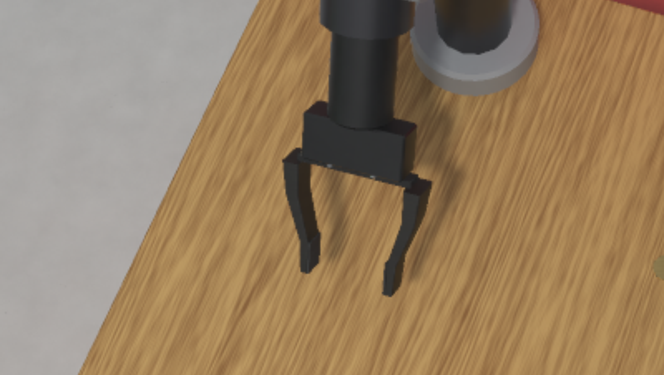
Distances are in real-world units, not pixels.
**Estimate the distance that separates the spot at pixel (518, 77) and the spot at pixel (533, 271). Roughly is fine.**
0.2 m

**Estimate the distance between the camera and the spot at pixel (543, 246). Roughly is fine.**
1.3 m

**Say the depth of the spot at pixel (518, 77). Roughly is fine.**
1.4 m

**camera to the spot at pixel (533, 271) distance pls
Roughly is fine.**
1.3 m

